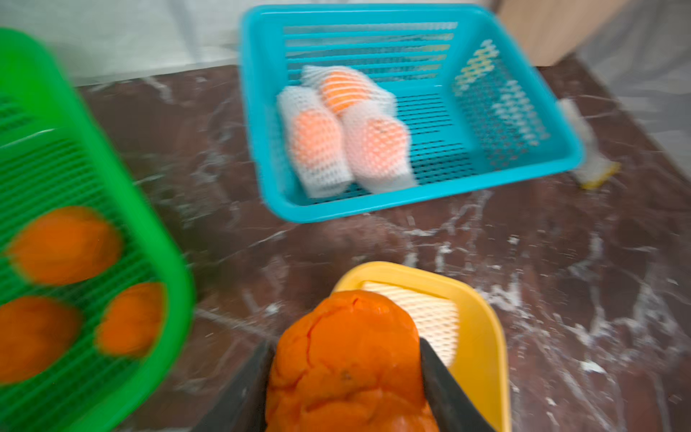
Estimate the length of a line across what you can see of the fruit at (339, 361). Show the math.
Actual size ≈ 4.9 cm
Opposite edges: (273, 361), (420, 361)
Size in the image = 420 - 273 = 147 px
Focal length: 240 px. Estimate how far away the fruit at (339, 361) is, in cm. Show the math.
Depth = focal length · actual size / size in the image = 240 · 4.9 / 147 = 8.0 cm
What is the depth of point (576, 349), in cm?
29.4
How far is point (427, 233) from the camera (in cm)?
32.5
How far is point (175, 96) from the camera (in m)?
0.352
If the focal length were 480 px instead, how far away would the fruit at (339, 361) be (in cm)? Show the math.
Depth = focal length · actual size / size in the image = 480 · 4.9 / 147 = 16.0 cm
